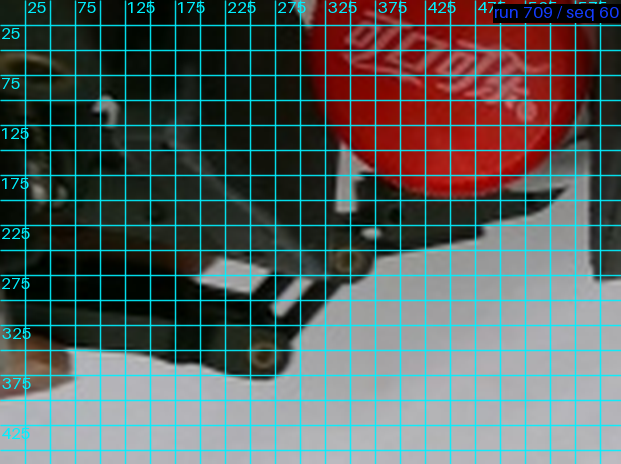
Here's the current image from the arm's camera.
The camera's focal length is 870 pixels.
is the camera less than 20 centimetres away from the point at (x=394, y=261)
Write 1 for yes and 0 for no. 0
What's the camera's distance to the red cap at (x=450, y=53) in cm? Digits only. 9.1
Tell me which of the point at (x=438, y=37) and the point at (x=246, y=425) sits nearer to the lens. point at (x=438, y=37)
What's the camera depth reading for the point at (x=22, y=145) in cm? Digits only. 14.1
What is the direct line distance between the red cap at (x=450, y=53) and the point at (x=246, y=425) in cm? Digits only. 27.8
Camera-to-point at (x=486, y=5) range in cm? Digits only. 8.9
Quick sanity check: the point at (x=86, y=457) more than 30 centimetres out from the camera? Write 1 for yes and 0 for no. 1
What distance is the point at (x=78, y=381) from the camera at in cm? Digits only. 37.3
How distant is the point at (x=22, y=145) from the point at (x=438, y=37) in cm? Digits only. 7.4
